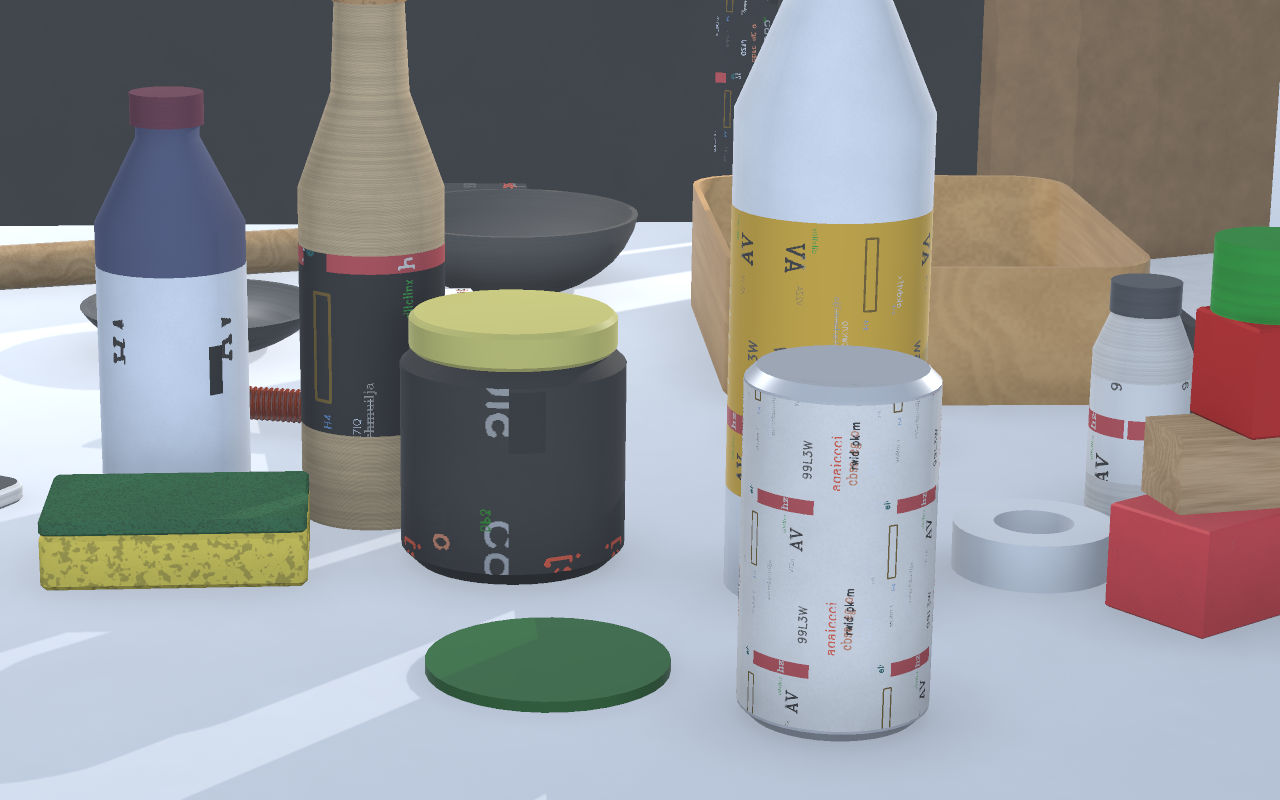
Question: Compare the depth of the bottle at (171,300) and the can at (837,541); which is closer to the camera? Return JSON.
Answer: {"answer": "can"}

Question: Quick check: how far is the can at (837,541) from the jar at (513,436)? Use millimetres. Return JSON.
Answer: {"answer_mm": 194}

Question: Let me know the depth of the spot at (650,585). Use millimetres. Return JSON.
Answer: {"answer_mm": 1097}

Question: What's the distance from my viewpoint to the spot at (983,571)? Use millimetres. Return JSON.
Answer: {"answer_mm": 1101}

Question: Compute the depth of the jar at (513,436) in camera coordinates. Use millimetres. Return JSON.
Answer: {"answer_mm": 1074}

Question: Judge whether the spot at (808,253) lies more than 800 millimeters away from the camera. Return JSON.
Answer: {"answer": true}

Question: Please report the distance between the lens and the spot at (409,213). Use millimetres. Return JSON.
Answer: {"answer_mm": 1133}

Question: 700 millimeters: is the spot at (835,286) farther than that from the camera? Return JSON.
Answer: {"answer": true}

